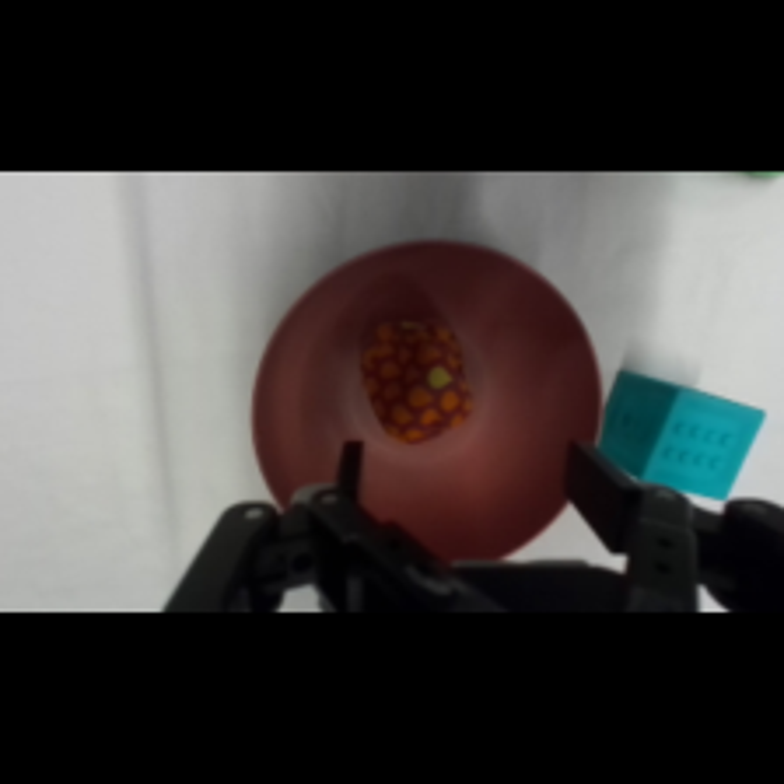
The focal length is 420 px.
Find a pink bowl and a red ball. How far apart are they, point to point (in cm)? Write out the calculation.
Pink bowl: pixel (316, 351), depth ≈ 23.8 cm
Red ball: pixel (418, 379), depth ≈ 24.1 cm
Difference across the image ≈ 5.9 cm
Depth difference = 24.1 − 23.8 = 0.3 cm
Distance = √(difference across the image² + depth difference²) = √(5.9² + 0.3²) = 5.9 cm
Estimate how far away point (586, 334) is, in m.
0.202
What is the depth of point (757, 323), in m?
0.270
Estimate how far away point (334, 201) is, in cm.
23.8
